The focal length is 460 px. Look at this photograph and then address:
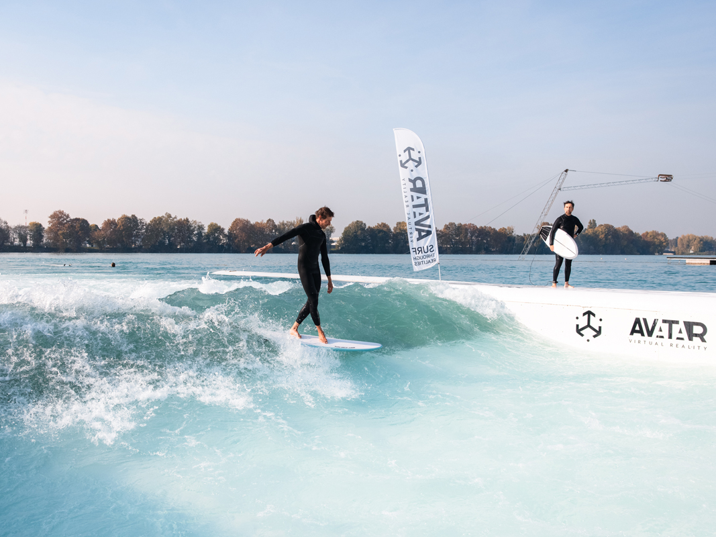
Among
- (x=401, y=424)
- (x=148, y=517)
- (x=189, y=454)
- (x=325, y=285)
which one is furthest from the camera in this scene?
(x=325, y=285)

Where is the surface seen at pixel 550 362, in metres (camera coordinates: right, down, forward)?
(2.90, 1.42, 6.85)

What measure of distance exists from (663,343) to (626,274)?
28.4 m

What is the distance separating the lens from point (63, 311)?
18.6 feet

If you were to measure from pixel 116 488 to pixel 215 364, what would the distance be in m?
2.28

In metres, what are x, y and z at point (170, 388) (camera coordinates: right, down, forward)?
(-1.93, 1.24, 4.78)

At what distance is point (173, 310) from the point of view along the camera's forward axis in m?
6.35

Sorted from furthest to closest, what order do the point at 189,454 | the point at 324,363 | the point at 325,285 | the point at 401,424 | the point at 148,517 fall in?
the point at 325,285 → the point at 324,363 → the point at 401,424 → the point at 189,454 → the point at 148,517

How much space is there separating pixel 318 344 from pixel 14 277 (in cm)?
1770

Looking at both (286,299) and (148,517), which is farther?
(286,299)

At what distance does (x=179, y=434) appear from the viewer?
3.95m

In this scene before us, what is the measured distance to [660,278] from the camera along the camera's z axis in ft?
87.4

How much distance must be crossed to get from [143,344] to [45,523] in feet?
9.03

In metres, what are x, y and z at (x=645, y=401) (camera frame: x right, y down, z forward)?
(3.20, 1.47, 5.03)

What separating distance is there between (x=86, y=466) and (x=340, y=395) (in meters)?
2.46

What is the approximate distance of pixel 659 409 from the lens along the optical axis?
4.76 meters

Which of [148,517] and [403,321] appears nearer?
[148,517]

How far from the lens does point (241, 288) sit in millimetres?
9565

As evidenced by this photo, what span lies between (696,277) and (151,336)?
32.1 m

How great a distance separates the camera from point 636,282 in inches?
952

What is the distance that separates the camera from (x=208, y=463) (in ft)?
11.6

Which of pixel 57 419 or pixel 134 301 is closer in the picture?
pixel 57 419

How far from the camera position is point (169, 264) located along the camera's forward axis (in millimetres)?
46312
